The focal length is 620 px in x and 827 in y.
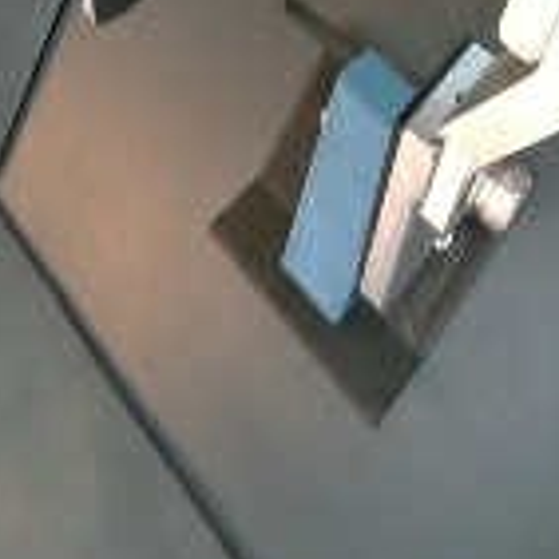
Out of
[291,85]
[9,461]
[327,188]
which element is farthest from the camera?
[9,461]

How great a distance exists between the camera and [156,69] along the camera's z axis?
0.395m

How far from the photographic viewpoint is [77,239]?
0.430m

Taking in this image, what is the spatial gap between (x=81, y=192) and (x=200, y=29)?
4.89 inches

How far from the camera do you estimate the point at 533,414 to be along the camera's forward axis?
32.4 cm

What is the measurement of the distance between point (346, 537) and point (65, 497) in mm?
173

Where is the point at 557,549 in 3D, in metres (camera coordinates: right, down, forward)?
(0.135, 0.099, 0.325)

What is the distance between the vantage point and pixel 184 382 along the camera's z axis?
40.2 cm

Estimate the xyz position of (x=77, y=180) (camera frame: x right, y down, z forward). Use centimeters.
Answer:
(-14.4, -5.3, 42.6)

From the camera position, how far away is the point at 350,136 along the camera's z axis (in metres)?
0.270

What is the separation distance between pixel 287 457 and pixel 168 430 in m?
0.084

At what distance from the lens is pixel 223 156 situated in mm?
381

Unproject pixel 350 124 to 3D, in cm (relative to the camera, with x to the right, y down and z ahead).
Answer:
(3.0, -5.0, 26.7)

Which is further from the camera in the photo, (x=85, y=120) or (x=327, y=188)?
(x=85, y=120)

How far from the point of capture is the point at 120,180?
0.411 m

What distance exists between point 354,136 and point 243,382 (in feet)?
0.524

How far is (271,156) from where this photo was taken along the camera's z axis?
361mm

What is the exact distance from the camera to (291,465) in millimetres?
377

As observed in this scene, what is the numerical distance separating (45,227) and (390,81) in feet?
0.923

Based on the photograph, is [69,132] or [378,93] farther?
[69,132]

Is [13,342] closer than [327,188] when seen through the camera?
No

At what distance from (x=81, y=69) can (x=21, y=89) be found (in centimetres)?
5.2

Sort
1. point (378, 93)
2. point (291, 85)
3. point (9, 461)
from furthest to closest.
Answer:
point (9, 461) → point (291, 85) → point (378, 93)
